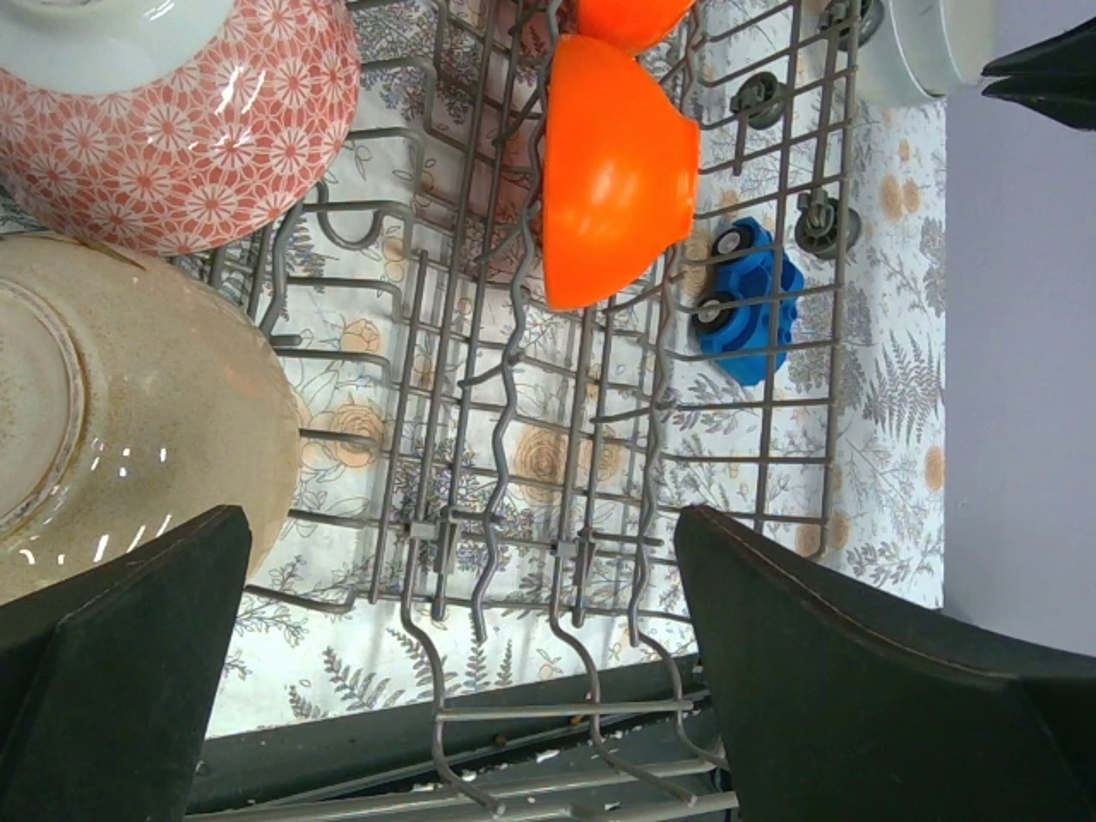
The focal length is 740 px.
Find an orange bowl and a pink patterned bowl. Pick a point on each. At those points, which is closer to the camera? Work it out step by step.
Orange bowl: at (620, 170), depth ≈ 27.2 cm
Pink patterned bowl: at (156, 110), depth ≈ 18.0 cm
Compare the depths: 18.0 < 27.2
Answer: pink patterned bowl
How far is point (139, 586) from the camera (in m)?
0.099
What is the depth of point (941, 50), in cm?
46.7
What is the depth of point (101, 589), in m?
0.095
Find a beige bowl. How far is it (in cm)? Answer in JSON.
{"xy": [47, 403], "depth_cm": 15.1}
